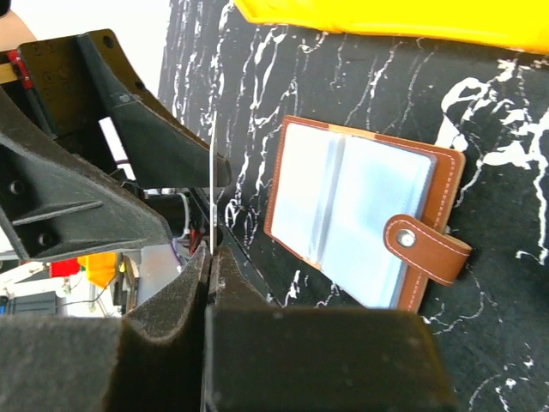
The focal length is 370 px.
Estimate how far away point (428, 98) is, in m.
0.197
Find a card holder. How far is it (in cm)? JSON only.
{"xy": [434, 253], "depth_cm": 17.3}
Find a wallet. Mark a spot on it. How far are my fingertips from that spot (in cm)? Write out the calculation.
Where the fingertips would meet: pixel (211, 254), depth ≈ 14.9 cm
Wallet: pixel (365, 184), depth ≈ 22.3 cm
Ahead = object depth - fingertip depth = 22.3 - 14.9 = 7.4 cm
Right of the fingertips ≈ 8.9 cm
Down from the fingertips ≈ -3.3 cm
Straight-line distance = √(ahead² + right² + down²) = √(7.4² + 8.9² + (-3.3)²) = 12.0 cm
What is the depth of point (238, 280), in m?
0.102
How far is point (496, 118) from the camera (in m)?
0.167
